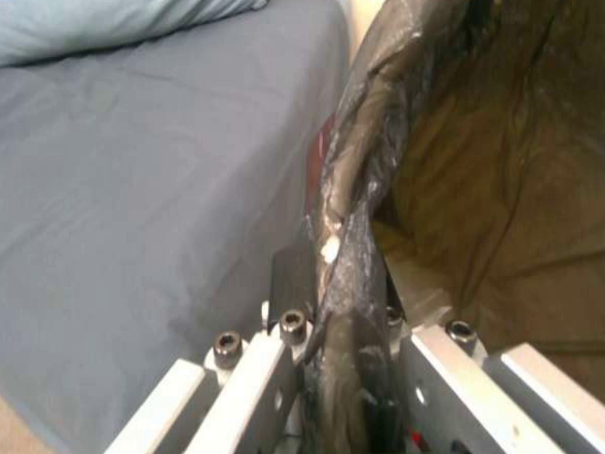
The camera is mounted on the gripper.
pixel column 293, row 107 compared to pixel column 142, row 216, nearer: pixel column 142, row 216
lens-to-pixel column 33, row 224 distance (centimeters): 37
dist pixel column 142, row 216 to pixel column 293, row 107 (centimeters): 23
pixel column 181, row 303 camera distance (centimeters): 30
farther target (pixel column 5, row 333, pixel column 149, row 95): pixel column 149, row 95
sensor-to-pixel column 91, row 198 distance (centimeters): 38
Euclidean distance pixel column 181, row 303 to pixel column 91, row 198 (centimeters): 18
